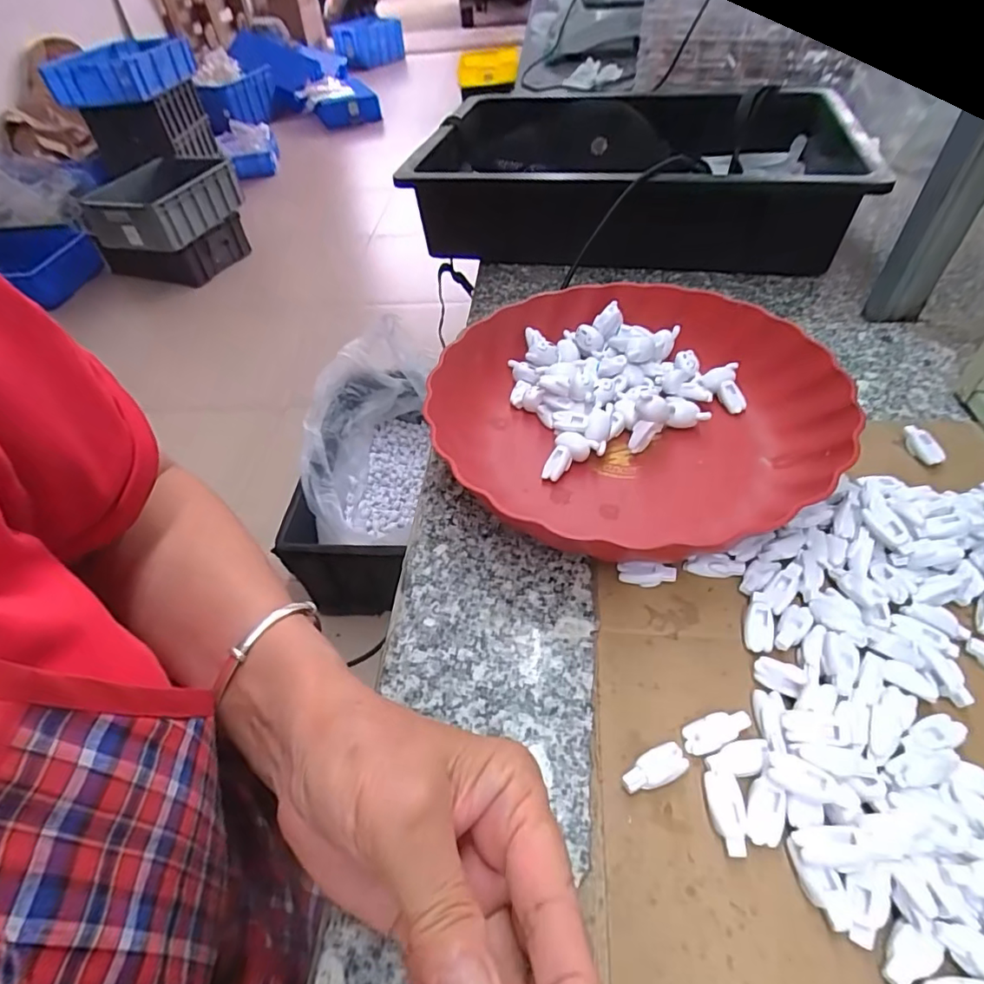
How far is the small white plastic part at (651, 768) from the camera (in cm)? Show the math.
Edge pixels: (622, 786), (684, 752)
Actual size ≈ 2.9 cm
Size in pixels = √((684 − 622)² + (786 − 752)²) = 71 px
Focal length ≈ 540 px
Depth = focal length × actual size ÷ size in pixels = 540 × 2.9 ÷ 71 = 22.1 cm
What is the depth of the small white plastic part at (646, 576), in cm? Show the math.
Edge pixels: (617, 573), (677, 577)
Actual size ≈ 3.2 cm
Size in pixels = √((677 − 617)² + (577 − 573)²) = 60 px
Depth = focal length × actual size ÷ size in pixels = 540 × 3.2 ÷ 60 = 28.8 cm
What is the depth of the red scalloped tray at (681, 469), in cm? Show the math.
Edge pixels: (424, 416), (863, 416)
Actual size ≈ 29.0 cm
Size in pixels = 863 − 424 = 439 px
Depth = focal length × actual size ÷ size in pixels = 540 × 29.0 ÷ 439 = 35.7 cm
